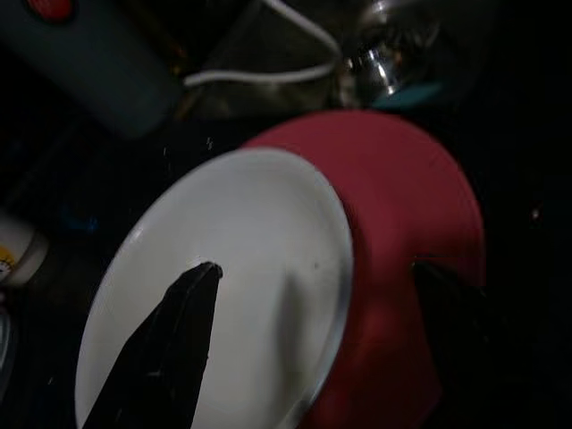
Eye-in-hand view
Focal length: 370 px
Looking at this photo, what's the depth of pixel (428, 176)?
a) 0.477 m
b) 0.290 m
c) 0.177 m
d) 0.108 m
c)
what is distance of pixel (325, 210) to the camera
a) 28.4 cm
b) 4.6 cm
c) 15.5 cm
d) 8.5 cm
c)
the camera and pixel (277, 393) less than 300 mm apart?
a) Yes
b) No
a)
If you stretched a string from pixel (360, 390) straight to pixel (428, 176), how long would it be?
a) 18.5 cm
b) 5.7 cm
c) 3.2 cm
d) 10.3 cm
d)
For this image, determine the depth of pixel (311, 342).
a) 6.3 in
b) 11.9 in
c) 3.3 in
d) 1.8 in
a)
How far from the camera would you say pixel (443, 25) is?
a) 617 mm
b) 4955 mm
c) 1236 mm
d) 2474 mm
a)
